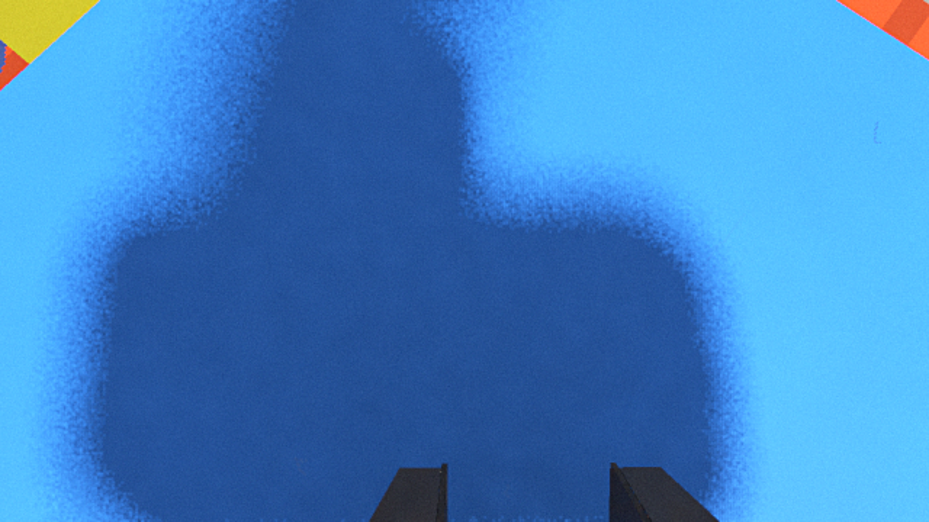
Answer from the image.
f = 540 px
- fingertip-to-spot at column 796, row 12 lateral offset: Right 6.1 cm
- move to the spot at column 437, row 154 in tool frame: Left 1.6 cm, up 5.8 cm and forward 2.7 cm
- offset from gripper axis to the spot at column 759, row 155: Right 5.0 cm and up 5.7 cm
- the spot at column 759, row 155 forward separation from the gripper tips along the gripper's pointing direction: 2.8 cm
